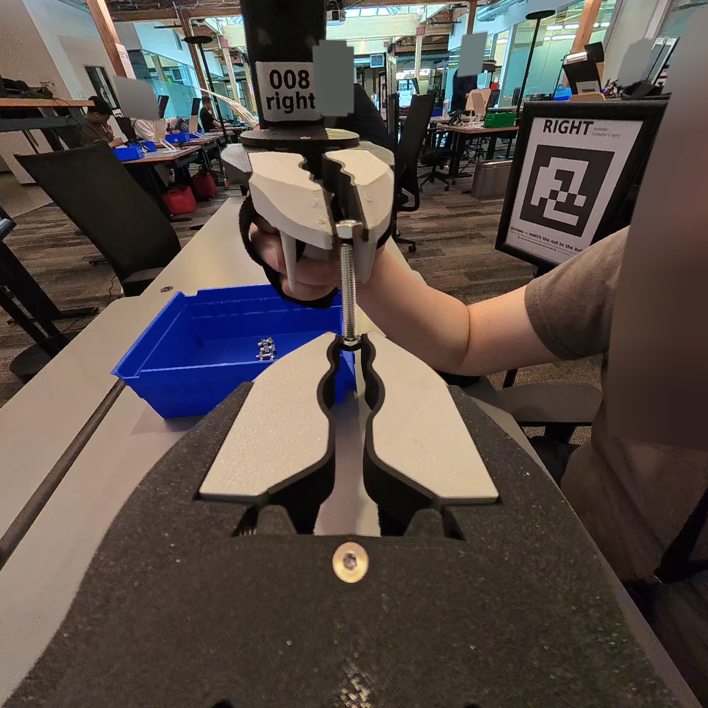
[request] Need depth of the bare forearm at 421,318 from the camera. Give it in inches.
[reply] 13.0
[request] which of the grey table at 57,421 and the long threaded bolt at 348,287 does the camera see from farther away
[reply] grey table
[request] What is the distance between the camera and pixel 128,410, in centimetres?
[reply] 44.6
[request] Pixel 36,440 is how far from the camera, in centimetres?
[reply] 41.2
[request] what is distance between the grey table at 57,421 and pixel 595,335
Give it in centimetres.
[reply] 70.6
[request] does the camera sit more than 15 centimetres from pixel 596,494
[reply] Yes.
